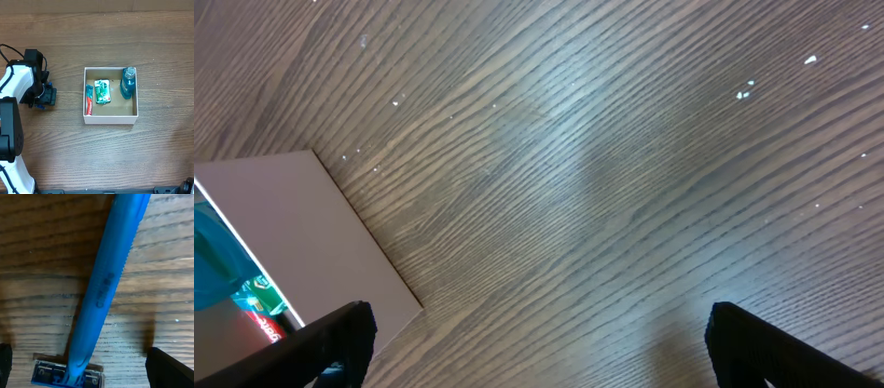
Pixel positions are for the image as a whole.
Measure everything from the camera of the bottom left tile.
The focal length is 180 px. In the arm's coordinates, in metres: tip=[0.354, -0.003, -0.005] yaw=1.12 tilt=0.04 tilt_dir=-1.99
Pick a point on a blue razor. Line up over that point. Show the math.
Blue razor: at (102, 296)
Going straight down, the gripper lands at: (76, 353)
Gap right in the picture ≈ 0.011 m
Gap up in the picture ≈ 0.039 m
Picture right, in the arm's axes = (cos(yaw), sin(yaw)) = (cos(1.12), sin(1.12)) = (0.436, 0.900)
Picture up, in the arm's axes = (-sin(yaw), cos(yaw)) = (-0.900, 0.436)
Move = gap right × picture right + gap up × picture up = 0.011 × (0.436, 0.900) + 0.039 × (-0.900, 0.436) = (-0.030, 0.027) m
Target = tip + move = (0.354, -0.003) + (-0.030, 0.027) = (0.324, 0.024) m
Length of the move = √((-0.030)² + 0.027²) = 0.040 m
Lined up before the move (within 0.02 m)? 0.040 ≥ 0.02, so no
